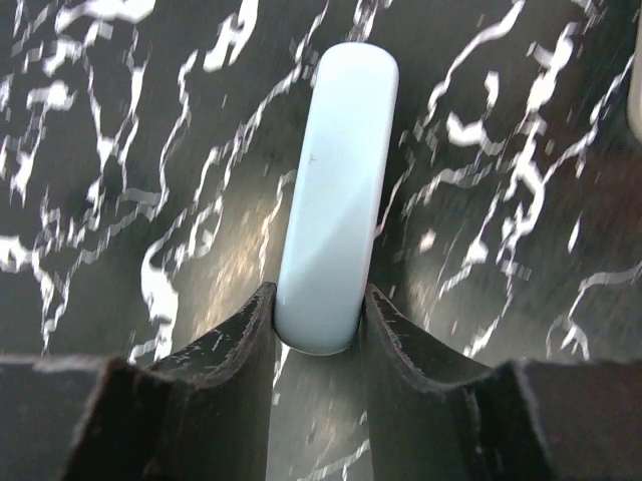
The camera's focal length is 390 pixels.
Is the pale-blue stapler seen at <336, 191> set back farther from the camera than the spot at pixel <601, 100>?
Nope.
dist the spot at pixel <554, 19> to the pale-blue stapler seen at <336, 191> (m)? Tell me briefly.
Estimated: 0.122 m.
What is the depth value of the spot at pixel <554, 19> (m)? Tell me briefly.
It's about 0.158 m away.
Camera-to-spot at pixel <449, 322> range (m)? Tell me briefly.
Roughly 0.167 m from the viewpoint.
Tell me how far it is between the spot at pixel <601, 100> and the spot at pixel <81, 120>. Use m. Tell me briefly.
roughly 0.226 m
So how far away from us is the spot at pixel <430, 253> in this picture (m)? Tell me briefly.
0.167 m.
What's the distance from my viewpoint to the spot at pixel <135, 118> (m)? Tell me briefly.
It's roughly 0.177 m from the lens.
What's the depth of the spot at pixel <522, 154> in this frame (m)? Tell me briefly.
Looks like 0.161 m.
